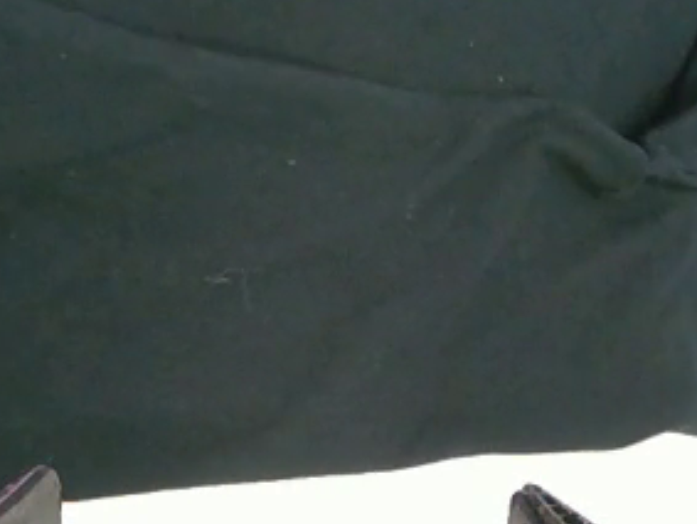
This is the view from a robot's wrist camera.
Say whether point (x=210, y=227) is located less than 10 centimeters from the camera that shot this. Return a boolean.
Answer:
False
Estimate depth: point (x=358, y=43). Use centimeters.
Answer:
Approximately 27.7 centimeters.
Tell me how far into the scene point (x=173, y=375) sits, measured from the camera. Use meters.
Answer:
Approximately 0.244 meters.
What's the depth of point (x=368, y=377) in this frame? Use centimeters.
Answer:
Approximately 28.1 centimeters.
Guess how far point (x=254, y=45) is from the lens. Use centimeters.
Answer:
Approximately 25.7 centimeters.
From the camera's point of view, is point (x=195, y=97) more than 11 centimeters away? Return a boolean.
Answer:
True
